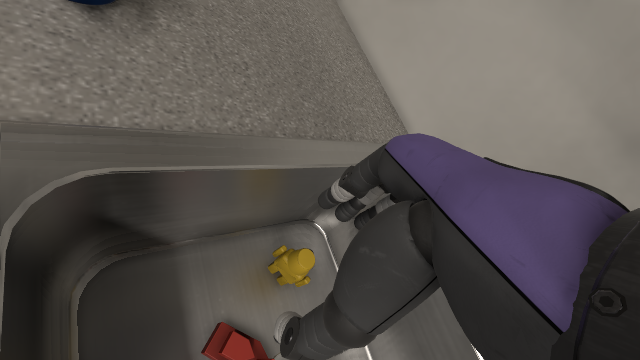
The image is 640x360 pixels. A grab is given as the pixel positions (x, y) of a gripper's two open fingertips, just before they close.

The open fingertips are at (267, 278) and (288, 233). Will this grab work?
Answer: No

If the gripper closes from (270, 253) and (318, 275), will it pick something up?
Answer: Yes

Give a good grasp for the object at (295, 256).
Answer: [[285, 290], [304, 244]]

